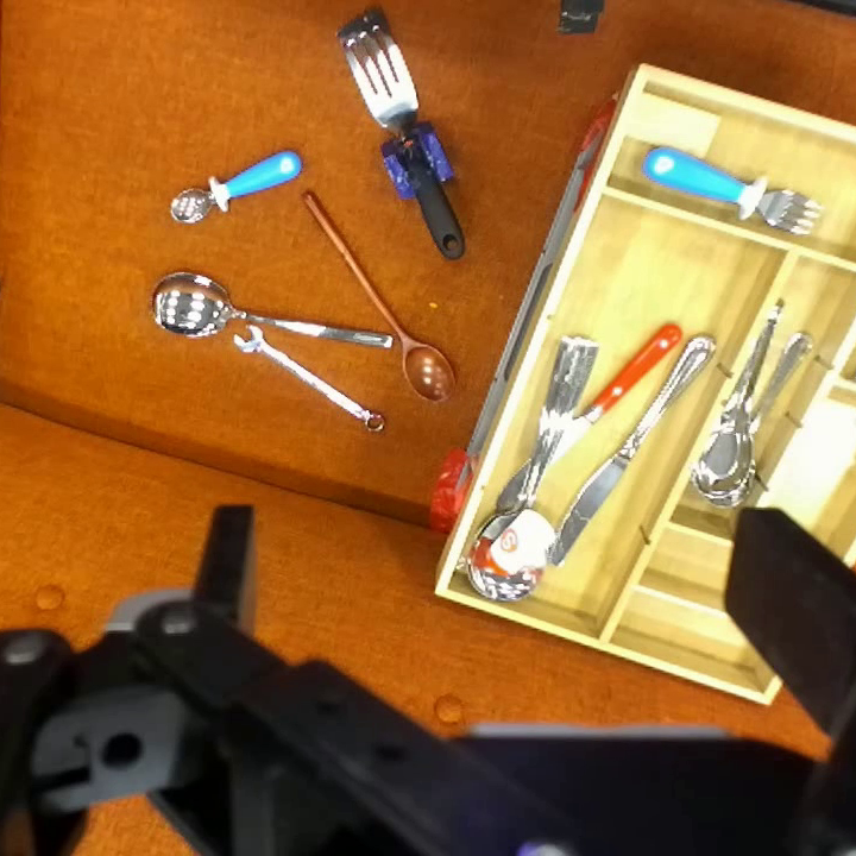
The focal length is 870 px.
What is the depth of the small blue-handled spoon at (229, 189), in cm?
83.8
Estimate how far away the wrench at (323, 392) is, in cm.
87.0
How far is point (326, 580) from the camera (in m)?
0.814
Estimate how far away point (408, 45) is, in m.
0.754
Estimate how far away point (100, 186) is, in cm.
82.6
